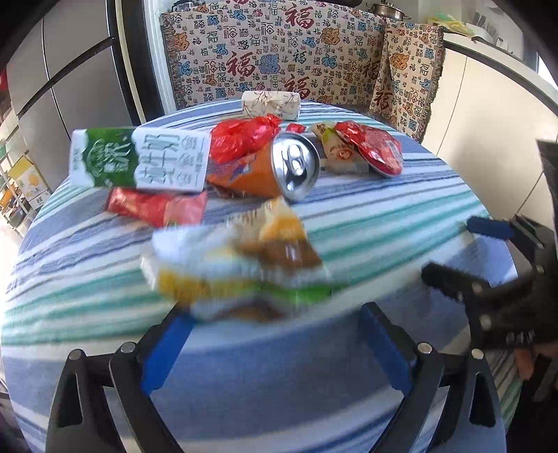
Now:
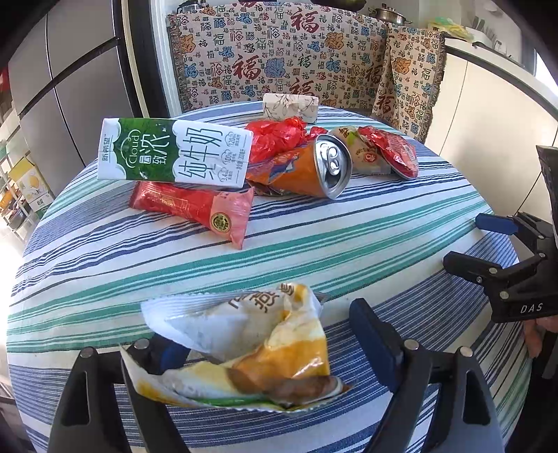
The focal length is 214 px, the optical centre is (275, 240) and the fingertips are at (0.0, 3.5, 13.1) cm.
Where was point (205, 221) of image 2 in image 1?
[160, 226]
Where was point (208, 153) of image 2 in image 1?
[166, 158]
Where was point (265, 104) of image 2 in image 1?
[244, 102]
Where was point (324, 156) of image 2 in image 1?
[284, 156]
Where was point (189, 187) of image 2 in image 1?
[152, 192]
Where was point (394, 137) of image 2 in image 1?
[376, 133]
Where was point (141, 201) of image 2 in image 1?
[113, 205]
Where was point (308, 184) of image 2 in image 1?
[267, 186]
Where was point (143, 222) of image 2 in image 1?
[115, 225]
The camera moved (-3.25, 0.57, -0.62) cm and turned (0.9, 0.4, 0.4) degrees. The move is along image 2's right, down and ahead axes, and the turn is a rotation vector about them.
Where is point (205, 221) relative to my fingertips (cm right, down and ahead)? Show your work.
Match in image 1: (160, 226)
Lens distortion: too large to triangulate
Estimated depth ≈ 13.8 cm
Right of the camera ≈ -4.7 cm
Down from the camera ≈ -1.3 cm
From the fingertips = (right, down, depth) - fingertips = (-4.7, -1.3, 13.8) - (0.0, 3.5, 13.1) = (-4.7, -4.8, 0.7) cm
If I closed now, would that point be between the fingertips? no
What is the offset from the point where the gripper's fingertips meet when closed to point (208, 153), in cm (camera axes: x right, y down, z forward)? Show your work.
Match in image 1: (166, 158)
Lens distortion: too large to triangulate
Estimated depth ≈ 14.1 cm
Right of the camera ≈ -4.8 cm
Down from the camera ≈ -6.4 cm
From the fingertips = (right, down, depth) - fingertips = (-4.8, -6.4, 14.1) - (0.0, 3.5, 13.1) = (-4.8, -9.9, 1.0) cm
If I closed now, would that point be between the fingertips? no
